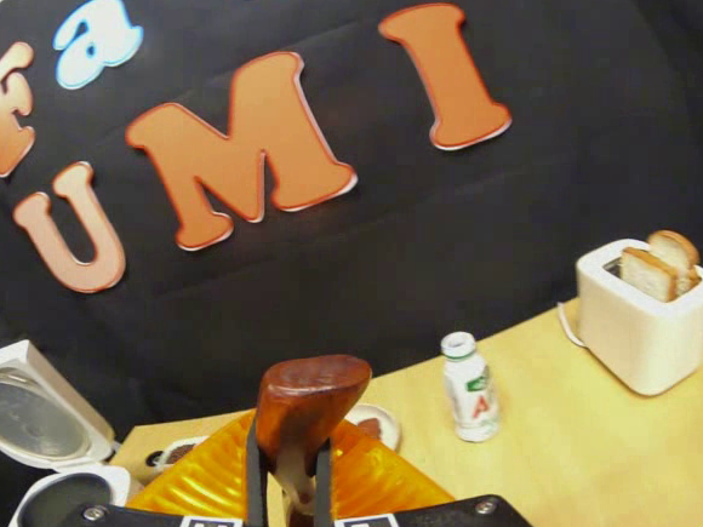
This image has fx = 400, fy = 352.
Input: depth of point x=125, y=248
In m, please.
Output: 0.727m
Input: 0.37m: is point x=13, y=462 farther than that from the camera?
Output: Yes
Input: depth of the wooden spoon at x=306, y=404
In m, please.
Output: 0.094m
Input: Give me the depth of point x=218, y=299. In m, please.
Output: 0.770m
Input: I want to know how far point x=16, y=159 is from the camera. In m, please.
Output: 0.642m
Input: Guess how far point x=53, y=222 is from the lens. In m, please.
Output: 0.709m
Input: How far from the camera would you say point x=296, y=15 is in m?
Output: 0.556m
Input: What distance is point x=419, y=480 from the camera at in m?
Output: 0.096m
